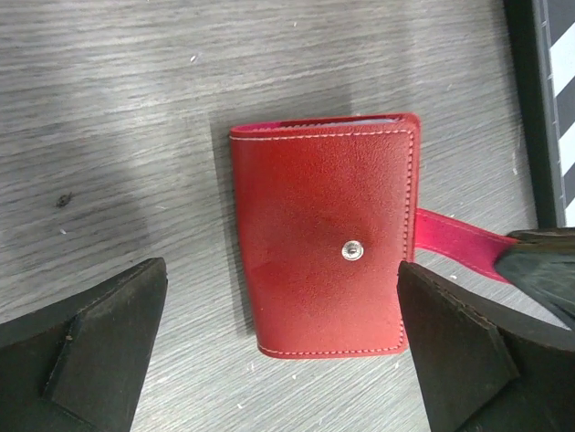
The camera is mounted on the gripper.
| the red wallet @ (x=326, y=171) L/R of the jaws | right |
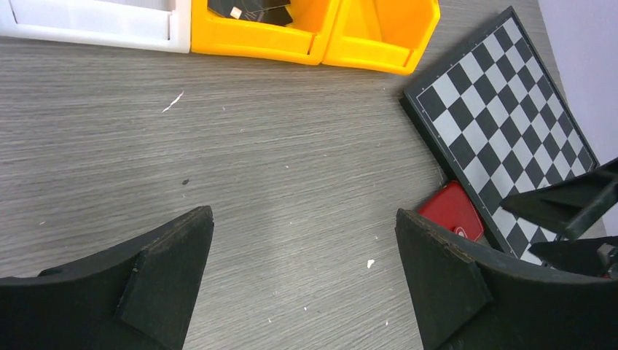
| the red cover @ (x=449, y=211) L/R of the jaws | right |
